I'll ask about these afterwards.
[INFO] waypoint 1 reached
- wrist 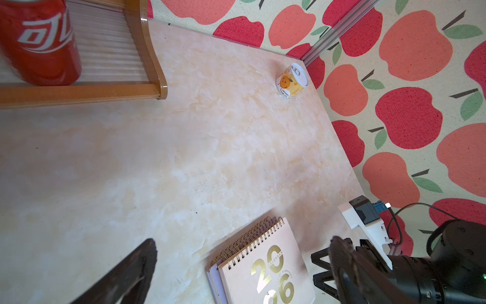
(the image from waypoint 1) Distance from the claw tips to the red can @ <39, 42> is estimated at 237 mm.
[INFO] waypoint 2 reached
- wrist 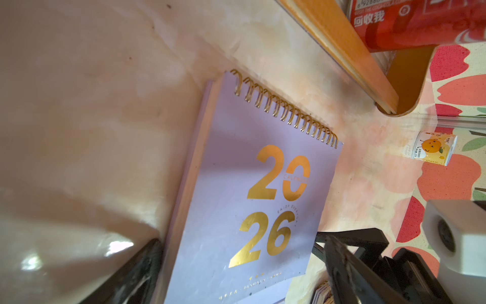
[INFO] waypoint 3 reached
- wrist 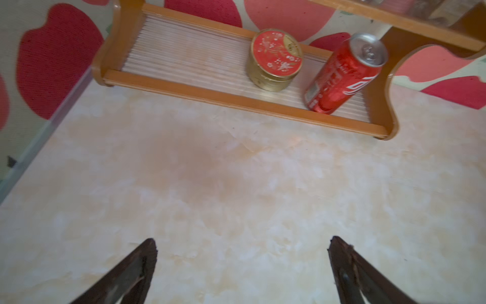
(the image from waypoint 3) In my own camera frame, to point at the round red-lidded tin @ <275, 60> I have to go up.
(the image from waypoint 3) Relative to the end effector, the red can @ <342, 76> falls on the right.
